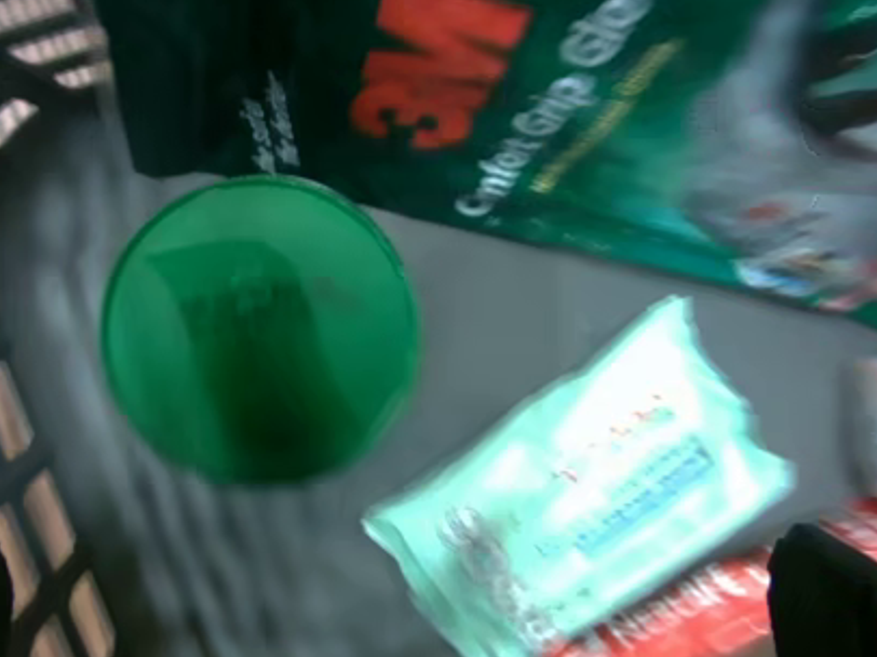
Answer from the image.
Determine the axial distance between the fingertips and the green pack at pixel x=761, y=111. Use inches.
3.4 inches
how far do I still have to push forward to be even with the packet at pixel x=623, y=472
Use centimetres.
10.8 centimetres
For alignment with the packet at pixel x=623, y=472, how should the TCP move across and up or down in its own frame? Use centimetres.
Right by 6.9 centimetres; down by 6.9 centimetres
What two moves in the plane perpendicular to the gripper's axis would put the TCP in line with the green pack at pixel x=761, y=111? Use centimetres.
Right by 7.9 centimetres; up by 4.6 centimetres
